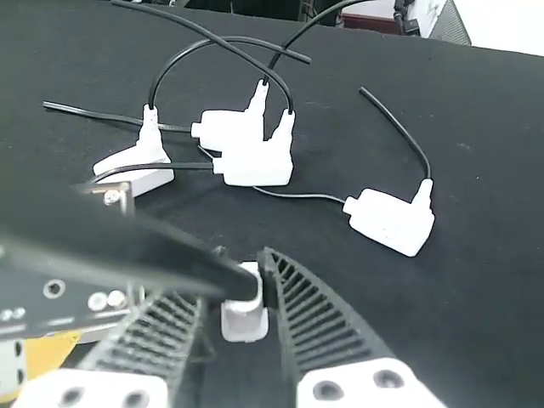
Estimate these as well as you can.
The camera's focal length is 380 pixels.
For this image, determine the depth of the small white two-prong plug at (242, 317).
4.6 in
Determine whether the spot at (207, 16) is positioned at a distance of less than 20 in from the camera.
Yep
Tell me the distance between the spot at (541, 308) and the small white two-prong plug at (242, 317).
8.6 in
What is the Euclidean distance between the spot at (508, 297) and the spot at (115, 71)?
13.9 in
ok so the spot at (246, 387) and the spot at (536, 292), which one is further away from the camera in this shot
The spot at (536, 292)
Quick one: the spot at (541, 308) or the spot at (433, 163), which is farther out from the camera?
The spot at (433, 163)
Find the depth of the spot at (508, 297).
9.5 in
